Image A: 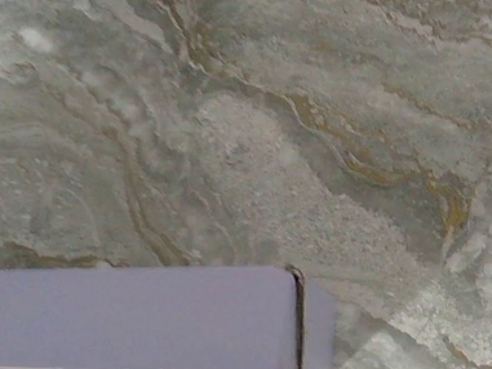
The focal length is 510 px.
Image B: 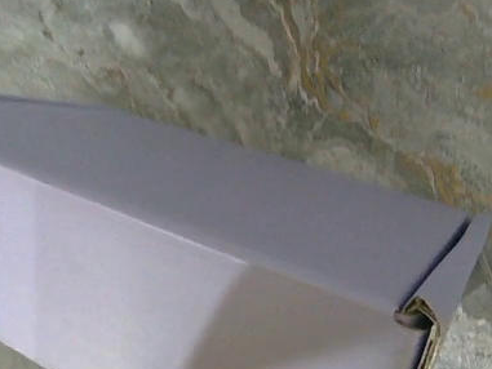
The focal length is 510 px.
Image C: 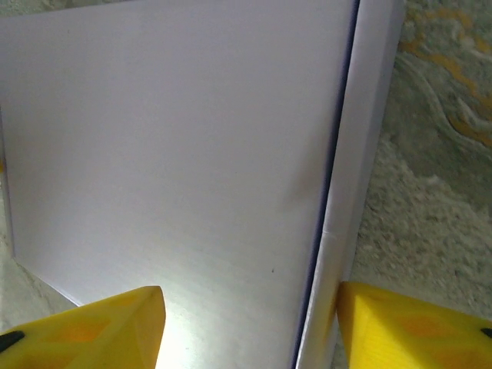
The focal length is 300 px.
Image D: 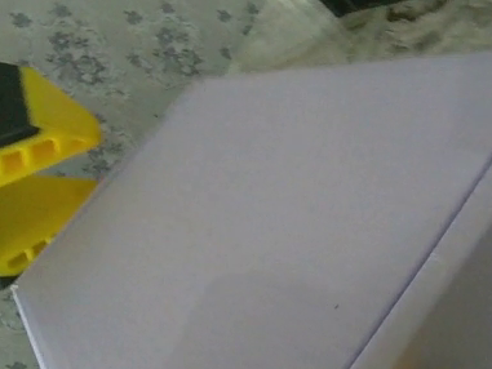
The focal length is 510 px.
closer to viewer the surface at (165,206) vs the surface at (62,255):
The surface at (165,206).
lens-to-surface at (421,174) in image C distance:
10.0cm.
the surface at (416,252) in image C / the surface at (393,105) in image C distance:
5.2cm.
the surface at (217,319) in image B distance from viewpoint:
9.1cm.
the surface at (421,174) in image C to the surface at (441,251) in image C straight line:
2.7cm.
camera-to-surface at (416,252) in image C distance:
10.4cm.
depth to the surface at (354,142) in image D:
13.4cm.
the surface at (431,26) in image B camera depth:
22.7cm.
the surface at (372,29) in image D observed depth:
26.5cm.
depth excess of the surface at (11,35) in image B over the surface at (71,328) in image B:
23.3cm.
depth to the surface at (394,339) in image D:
8.7cm.
